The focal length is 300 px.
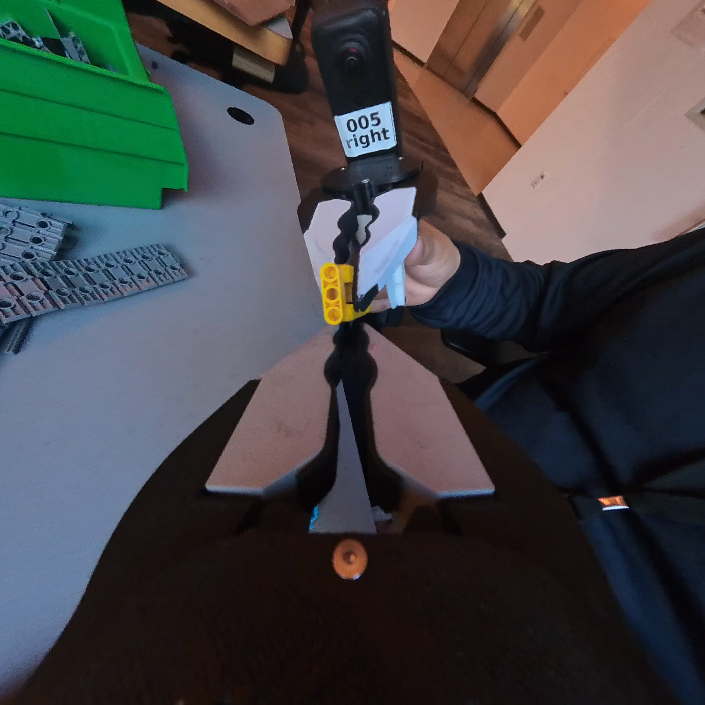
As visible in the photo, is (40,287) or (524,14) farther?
(524,14)

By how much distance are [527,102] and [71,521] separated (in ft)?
18.859

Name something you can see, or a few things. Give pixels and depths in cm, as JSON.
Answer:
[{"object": "green bin", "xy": [76, 126], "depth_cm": 18.8}]

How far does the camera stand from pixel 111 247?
0.228 metres

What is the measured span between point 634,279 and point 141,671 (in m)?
0.422

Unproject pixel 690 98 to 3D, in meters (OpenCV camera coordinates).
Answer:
(1.919, -1.440, 1.680)

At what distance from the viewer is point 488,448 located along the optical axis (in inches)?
2.89

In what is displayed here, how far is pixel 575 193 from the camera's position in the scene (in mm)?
2144

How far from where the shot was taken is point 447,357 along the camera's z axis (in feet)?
4.891

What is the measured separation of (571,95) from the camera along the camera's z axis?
221.7cm

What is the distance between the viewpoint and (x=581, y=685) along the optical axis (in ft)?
0.125

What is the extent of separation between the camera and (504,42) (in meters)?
4.274

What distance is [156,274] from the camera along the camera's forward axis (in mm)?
229

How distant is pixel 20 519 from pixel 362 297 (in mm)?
193

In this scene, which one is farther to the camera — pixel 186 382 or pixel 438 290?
pixel 438 290

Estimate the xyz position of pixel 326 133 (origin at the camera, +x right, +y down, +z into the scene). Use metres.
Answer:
(-0.184, -1.531, 2.071)

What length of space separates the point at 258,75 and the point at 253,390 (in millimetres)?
629
